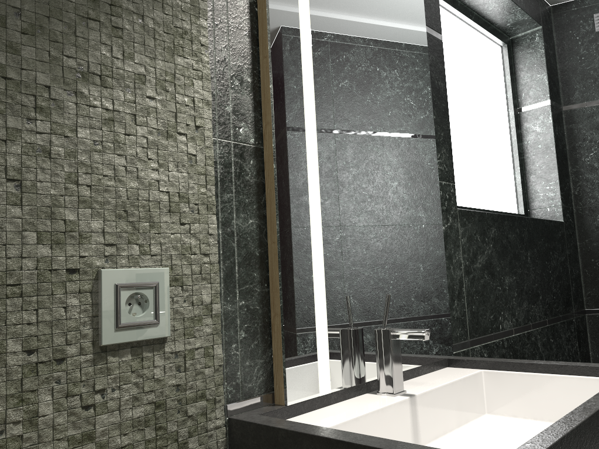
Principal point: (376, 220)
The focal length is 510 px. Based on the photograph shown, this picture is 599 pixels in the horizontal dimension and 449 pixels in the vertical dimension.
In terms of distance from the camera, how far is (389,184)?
1470mm

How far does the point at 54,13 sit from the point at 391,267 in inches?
37.2

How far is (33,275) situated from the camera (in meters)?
0.80

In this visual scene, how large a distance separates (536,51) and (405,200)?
5.66 feet

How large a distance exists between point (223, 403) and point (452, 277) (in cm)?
94

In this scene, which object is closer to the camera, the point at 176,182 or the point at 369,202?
the point at 176,182

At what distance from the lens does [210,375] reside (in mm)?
1015

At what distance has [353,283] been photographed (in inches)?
51.2

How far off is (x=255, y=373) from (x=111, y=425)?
303mm

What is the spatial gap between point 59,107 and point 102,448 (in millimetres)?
575

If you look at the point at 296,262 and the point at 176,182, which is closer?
the point at 176,182

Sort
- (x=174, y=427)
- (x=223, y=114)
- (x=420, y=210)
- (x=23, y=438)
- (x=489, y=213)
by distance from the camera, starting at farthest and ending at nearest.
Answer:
(x=489, y=213) → (x=420, y=210) → (x=223, y=114) → (x=174, y=427) → (x=23, y=438)

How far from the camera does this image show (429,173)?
1.64m

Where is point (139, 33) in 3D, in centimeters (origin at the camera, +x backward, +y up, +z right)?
(-99, 36, -46)

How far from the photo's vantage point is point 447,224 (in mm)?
1771

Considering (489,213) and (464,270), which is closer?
(464,270)

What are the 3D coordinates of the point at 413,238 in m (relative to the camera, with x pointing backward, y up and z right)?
(-1.53, -0.05, 0.11)

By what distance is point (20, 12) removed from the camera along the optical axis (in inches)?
33.0

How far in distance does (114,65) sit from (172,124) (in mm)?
144

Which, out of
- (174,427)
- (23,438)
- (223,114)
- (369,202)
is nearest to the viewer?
(23,438)

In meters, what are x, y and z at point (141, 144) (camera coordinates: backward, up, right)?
(-0.96, 0.14, -0.44)

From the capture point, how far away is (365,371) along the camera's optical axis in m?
1.30

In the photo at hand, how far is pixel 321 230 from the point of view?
1.24 metres
